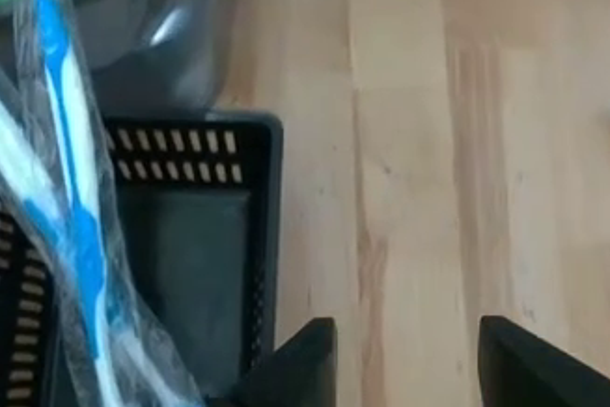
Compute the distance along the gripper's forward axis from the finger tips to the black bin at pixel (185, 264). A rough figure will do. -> 15 centimeters
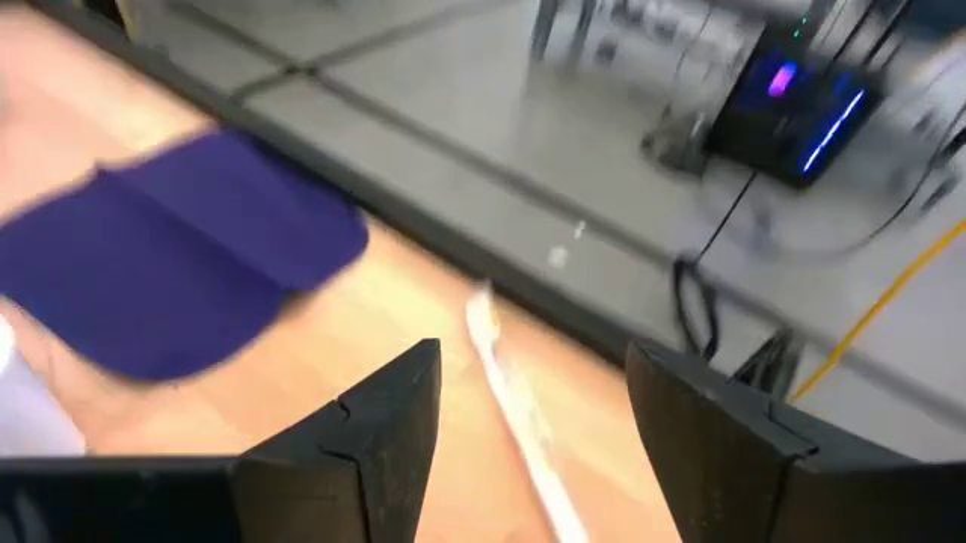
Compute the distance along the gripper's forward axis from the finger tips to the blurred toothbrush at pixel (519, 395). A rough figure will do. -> 14 centimeters
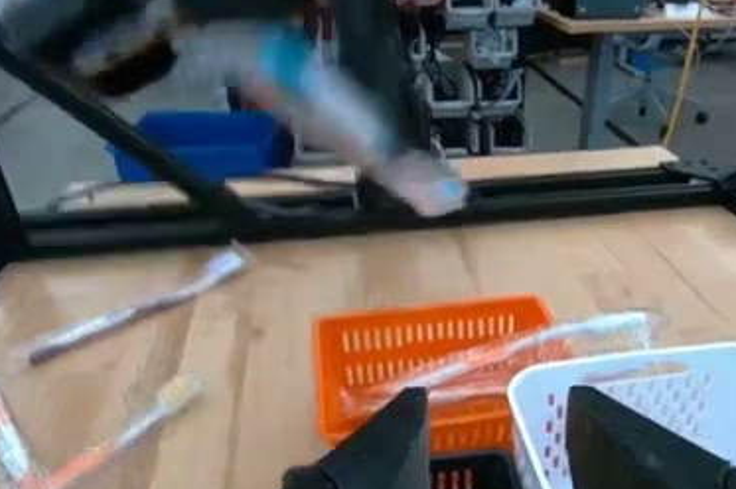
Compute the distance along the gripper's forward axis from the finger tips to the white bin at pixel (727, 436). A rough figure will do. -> 21 centimeters
